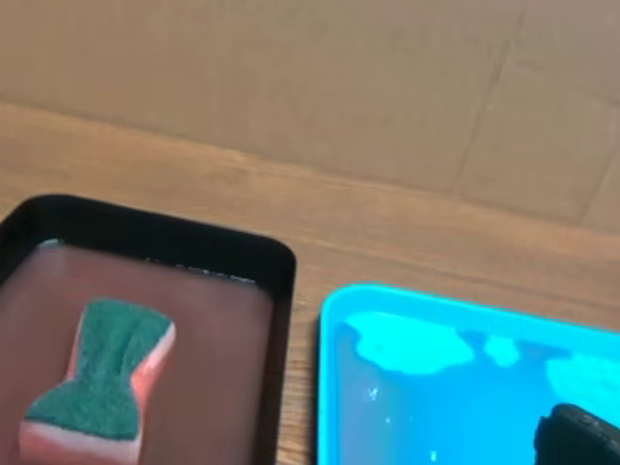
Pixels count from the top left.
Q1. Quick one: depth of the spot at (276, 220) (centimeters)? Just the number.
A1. 50.4

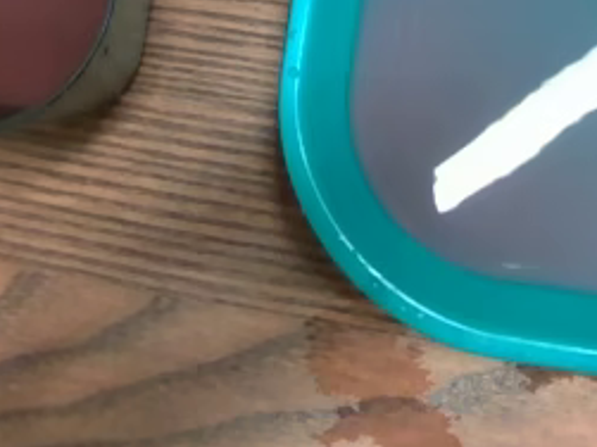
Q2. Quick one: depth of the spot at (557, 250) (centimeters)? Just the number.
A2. 15.8

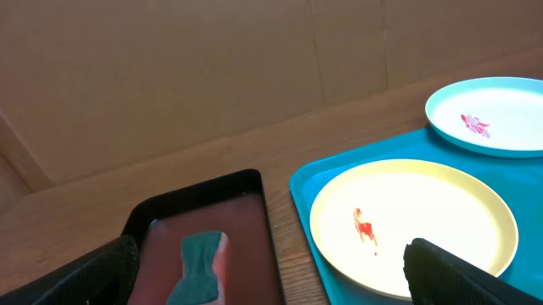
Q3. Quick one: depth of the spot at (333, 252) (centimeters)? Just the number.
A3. 27.9

